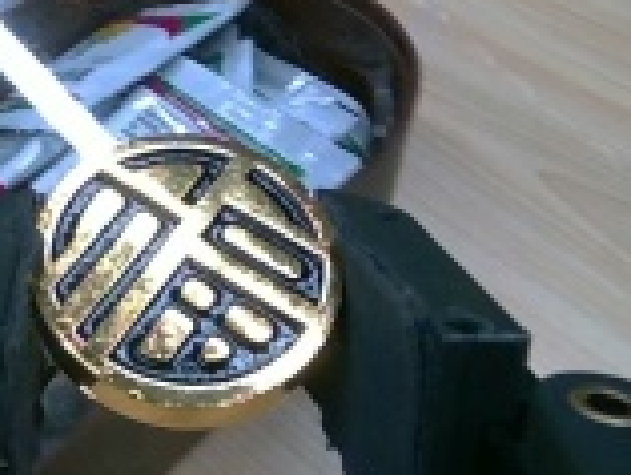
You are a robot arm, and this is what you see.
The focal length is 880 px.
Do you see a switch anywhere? No
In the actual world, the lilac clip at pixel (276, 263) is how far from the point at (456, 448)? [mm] Not in frame
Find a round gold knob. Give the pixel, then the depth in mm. (182, 275), 98 mm
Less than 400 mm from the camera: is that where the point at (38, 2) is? Yes
